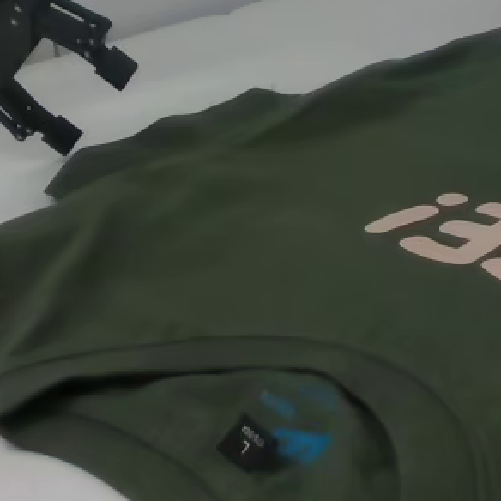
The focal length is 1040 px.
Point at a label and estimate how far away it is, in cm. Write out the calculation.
Pixel: (247, 445)
Edges: (230, 432), (274, 465)
Size in pixels = √((274 - 230)² + (465 - 432)²) = 55 px
Physical size ≈ 1.7 cm
Distance from the camera = focal length × physical size / size in pixels = 1040 × 1.7 / 55 = 32.1 cm
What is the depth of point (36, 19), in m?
0.560
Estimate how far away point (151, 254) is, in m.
0.451
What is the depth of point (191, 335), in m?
0.378
